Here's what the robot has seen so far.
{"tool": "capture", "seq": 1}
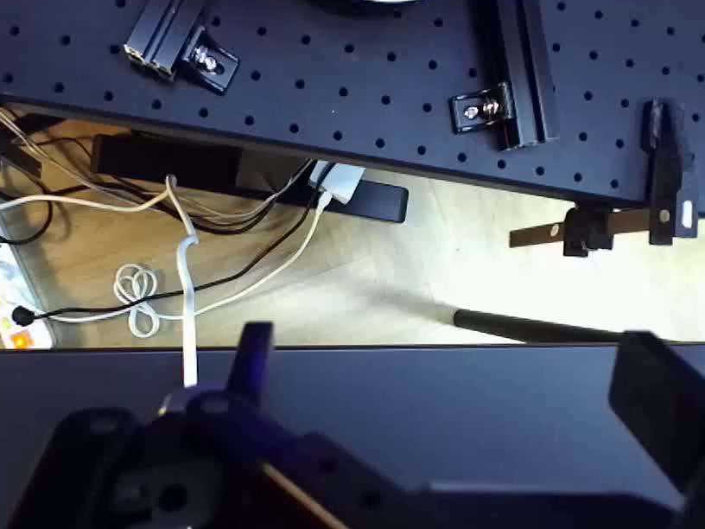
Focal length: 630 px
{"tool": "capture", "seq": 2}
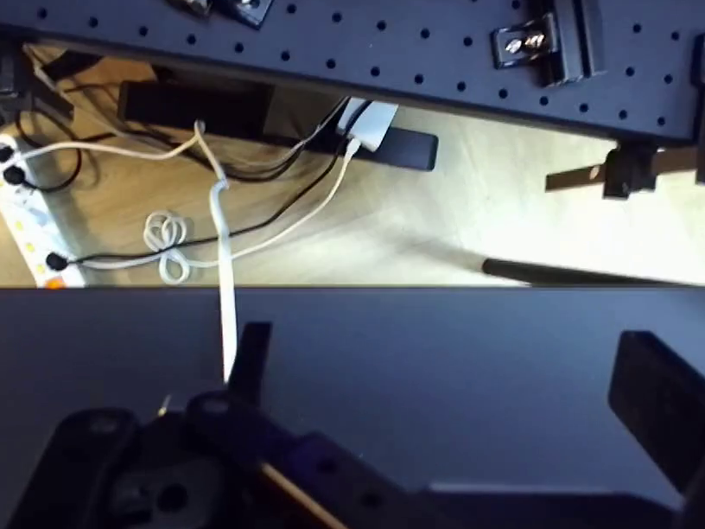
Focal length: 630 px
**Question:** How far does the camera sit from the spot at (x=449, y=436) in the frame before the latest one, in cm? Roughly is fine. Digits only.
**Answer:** 52

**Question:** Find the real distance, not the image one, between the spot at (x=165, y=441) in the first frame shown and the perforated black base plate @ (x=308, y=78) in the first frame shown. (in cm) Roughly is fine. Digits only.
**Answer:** 35

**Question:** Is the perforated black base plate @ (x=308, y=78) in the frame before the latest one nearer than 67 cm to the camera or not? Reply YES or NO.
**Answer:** YES

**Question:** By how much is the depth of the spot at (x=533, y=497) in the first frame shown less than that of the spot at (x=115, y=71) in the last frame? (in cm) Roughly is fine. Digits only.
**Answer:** 113

